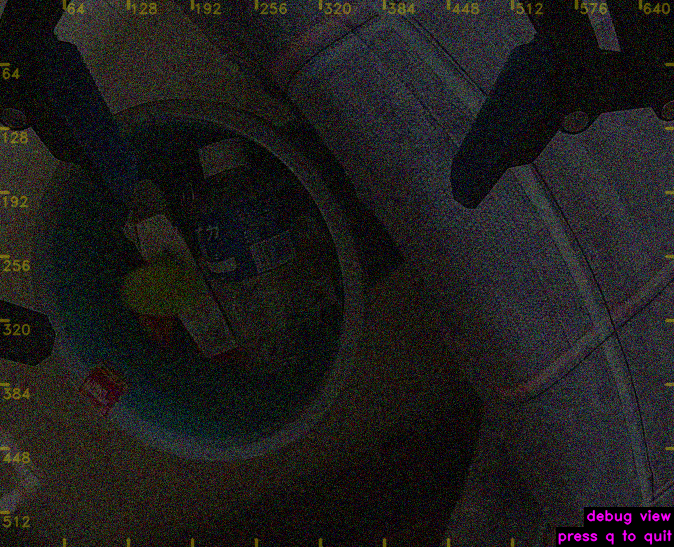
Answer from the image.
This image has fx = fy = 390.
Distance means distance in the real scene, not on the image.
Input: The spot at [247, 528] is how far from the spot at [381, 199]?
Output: 69.0 cm
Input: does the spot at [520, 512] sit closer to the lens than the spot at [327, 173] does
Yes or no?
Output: No
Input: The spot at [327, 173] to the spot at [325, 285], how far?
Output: 10.0 cm
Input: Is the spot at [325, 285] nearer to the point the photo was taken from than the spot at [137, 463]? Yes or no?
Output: Yes
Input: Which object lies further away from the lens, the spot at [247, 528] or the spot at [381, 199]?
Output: The spot at [247, 528]
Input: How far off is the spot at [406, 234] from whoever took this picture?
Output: 14.8 cm
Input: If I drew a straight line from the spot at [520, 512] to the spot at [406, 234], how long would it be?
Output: 30.8 cm
